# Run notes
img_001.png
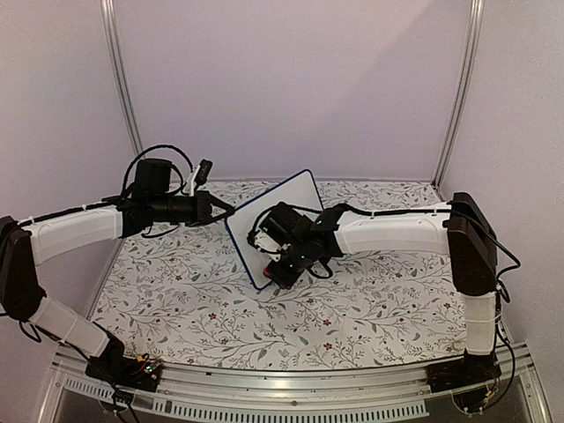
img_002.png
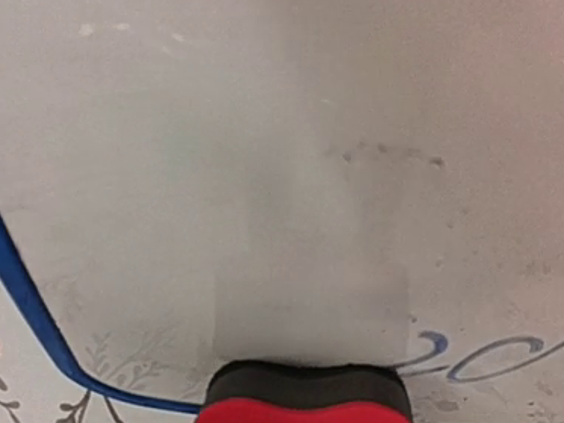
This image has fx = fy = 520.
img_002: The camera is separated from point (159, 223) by 6 centimetres.
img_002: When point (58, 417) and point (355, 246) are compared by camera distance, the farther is point (58, 417).
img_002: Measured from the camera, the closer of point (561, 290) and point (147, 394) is point (561, 290).
